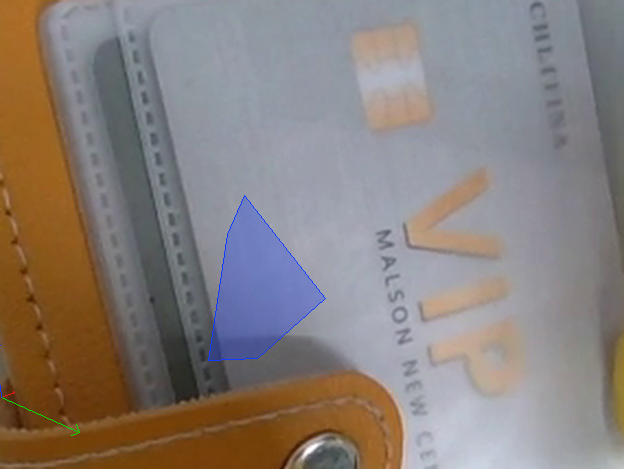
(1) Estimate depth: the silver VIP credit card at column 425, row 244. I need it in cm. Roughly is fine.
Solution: About 10 cm.
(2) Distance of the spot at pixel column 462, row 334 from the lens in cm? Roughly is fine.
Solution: 10 cm from the camera.
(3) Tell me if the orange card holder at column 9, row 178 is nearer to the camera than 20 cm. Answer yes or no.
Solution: Yes
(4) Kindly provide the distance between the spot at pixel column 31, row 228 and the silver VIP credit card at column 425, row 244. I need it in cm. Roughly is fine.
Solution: About 4 cm apart.
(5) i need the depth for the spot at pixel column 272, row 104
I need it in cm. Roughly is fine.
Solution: The depth is 9 cm.
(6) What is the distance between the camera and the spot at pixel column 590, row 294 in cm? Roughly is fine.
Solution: I'd estimate 11 cm.
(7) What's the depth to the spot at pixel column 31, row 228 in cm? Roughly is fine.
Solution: The camera is 9 cm from the spot at pixel column 31, row 228.
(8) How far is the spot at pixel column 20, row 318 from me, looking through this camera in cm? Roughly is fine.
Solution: Estimated at 8 cm.
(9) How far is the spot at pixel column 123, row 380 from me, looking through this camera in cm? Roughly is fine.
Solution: About 9 cm.
